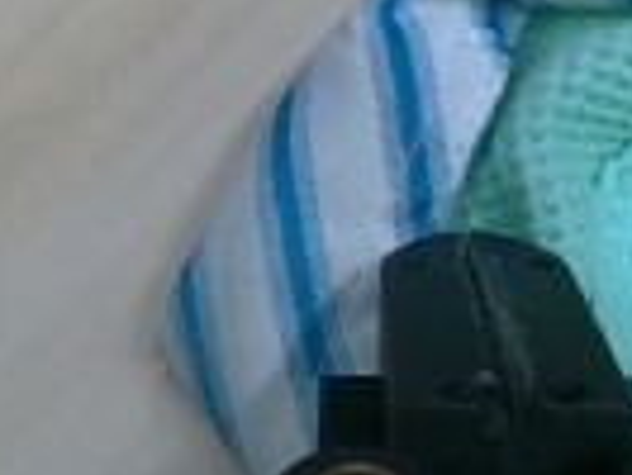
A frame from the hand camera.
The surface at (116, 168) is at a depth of 126 mm.
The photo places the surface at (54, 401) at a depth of 116 mm.
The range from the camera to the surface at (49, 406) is 115 mm.
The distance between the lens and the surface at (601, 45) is 111 mm.
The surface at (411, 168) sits 103 mm from the camera.
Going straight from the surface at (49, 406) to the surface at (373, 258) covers 42 mm.
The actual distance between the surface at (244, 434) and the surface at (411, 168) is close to 32 mm.
